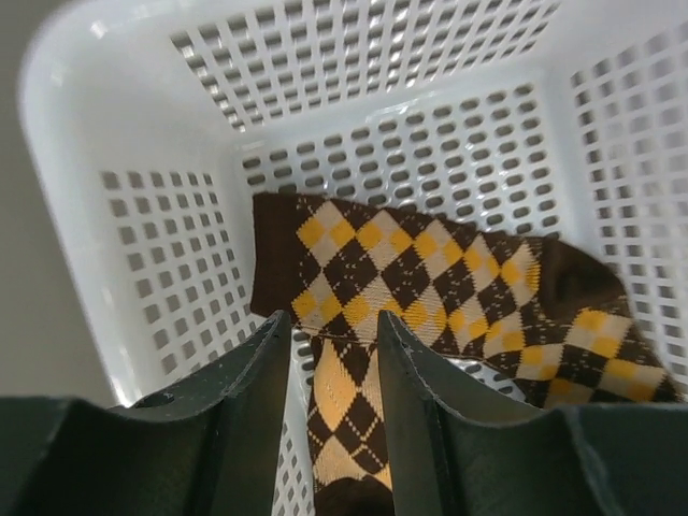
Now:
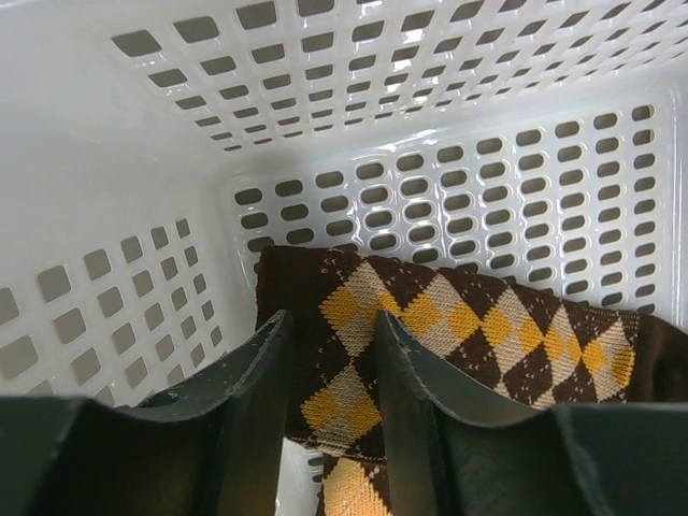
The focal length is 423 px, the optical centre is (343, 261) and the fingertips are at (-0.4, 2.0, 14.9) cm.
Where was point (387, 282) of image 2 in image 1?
[344, 213]
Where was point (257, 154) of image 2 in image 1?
[255, 131]
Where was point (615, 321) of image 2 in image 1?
[522, 244]
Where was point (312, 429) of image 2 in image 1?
[299, 318]
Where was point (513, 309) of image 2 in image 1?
[439, 233]
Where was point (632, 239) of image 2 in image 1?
[532, 181]
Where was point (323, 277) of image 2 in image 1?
[298, 211]
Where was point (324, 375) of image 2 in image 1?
[305, 281]
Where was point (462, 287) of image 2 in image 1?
[401, 218]
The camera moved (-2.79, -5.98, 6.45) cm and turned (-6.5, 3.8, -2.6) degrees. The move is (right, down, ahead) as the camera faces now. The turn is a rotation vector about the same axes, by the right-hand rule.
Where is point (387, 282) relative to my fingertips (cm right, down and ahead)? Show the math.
In image 1: (344, 213)
Lens distortion: small
Without the rotation = (344, 213) rotated by (6.5, -3.8, 2.6) degrees = (319, 163)
Disparity in y = 163 - 282 = -119 px
Pixels from centre = 163 - 261 = -98 px
Depth = (focal length * move down - pixels from centre * move ahead) / disparity = (423 * (-5.98) - (-98) * 6.45) / (-119) = (-2529.54 - (-632.1)) / (-119) = -1897.44 / (-119) = 15.9 cm
Right of the camera = (x - centre x) * depth / focal length = (387 - 343) * 15.9 / 423 = 1.7 cm
Down from the camera = (y - centre y) * depth / focal length = (282 - 261) * 15.9 / 423 = 0.8 cm
From the fingertips = (right, down, depth) - fingertips = (1.7, 0.8, 15.9) - (-0.4, 2.0, 14.9) = (2.1, -1.2, 1.0) cm
Would the fingertips close on that exact spot? no
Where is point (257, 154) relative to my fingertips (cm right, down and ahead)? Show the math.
In image 1: (255, 131)
Lens distortion: small
Without the rotation = (255, 131) rotated by (6.5, -3.8, 2.6) degrees = (228, 69)
Disparity in y = 69 - 154 = -85 px
Pixels from centre = 69 - 261 = -192 px
Depth = (focal length * move down - pixels from centre * move ahead) / disparity = (423 * (-5.98) - (-192) * 6.45) / (-85) = (-2529.54 - (-1238.4)) / (-85) = -1291.14 / (-85) = 15.2 cm
Right of the camera = (x - centre x) * depth / focal length = (257 - 343) * 15.2 / 423 = -3.1 cm
Down from the camera = (y - centre y) * depth / focal length = (154 - 261) * 15.2 / 423 = -3.8 cm
From the fingertips = (right, down, depth) - fingertips = (-3.1, -3.8, 15.2) - (-0.4, 2.0, 14.9) = (-2.7, -5.8, 0.3) cm
Would the fingertips close on that exact spot? no
